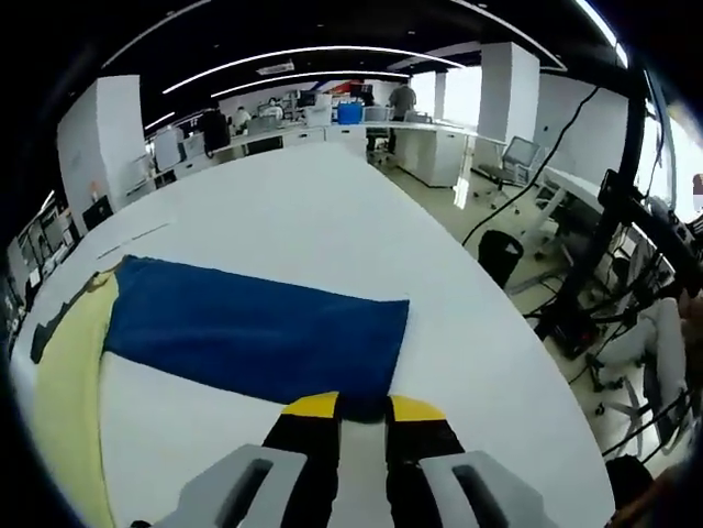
[request] Report the depth value at the blue sleeve near [242, 325]. (in millimetres)
[reply] 158 millimetres.
[request] Q: distance between the spot at pixel [525, 168] and the blue sleeve near [242, 325]? (in millimetres)
[reply] 2709 millimetres.
[request] Find the distance between the spot at pixel [467, 217] and the camera. (in millimetres)
[reply] 1992 millimetres.
[request] Compared with the spot at pixel [462, 282], is the spot at pixel [204, 139] closer to the camera? (yes/no)
[reply] No.
[request] How much farther than the spot at pixel [398, 315] is the spot at pixel [525, 168] from the camera? (in millimetres)
[reply] 1580 millimetres.
[request] At what distance from the camera does the spot at pixel [221, 307] appear? (in millimetres)
[reply] 170 millimetres.
